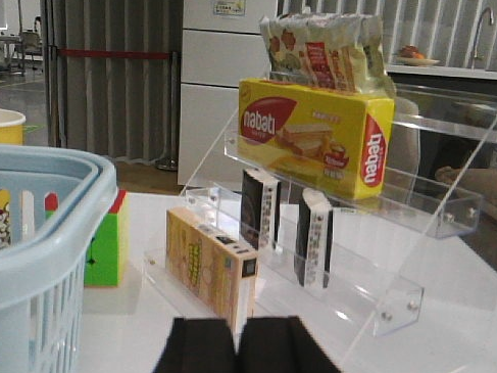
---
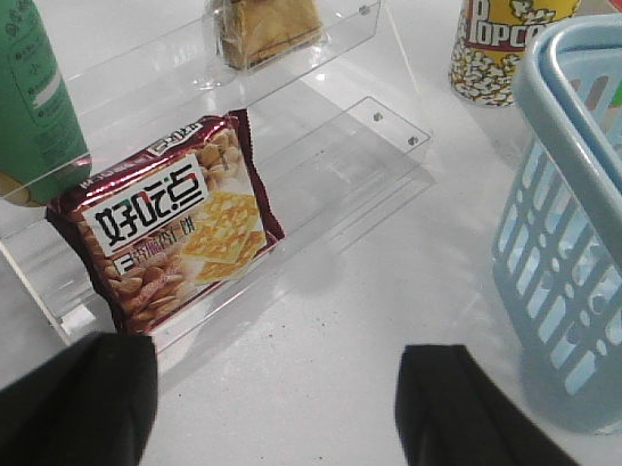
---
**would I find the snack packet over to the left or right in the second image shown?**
Left

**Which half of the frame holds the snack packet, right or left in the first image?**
Right

